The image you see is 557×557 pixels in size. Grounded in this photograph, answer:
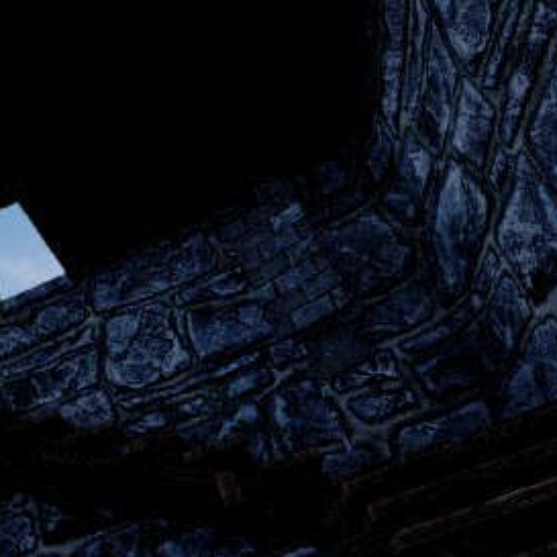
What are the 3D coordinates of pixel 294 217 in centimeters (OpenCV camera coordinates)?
(9, -49, 616)

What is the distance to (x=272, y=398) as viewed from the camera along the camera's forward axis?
542cm

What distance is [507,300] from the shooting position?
4.83m

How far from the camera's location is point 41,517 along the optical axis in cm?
499

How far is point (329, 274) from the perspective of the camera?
5.80m

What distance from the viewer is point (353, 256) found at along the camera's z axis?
6073mm

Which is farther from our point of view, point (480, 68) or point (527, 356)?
point (527, 356)

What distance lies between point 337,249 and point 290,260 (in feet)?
1.40

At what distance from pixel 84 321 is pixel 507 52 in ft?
12.6

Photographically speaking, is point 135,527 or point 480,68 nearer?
point 480,68

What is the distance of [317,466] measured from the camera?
11.7ft

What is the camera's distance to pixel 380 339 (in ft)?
18.5

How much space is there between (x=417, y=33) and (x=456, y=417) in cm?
264

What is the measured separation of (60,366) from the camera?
18.8ft

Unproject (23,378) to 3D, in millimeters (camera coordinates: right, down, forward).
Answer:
(-2357, 898, 5706)

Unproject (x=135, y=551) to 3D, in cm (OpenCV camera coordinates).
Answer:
(-111, 216, 480)

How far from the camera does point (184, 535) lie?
4.85 metres

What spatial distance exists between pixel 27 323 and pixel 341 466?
3.22 metres

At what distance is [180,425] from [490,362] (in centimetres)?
240

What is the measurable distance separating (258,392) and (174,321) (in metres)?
1.05
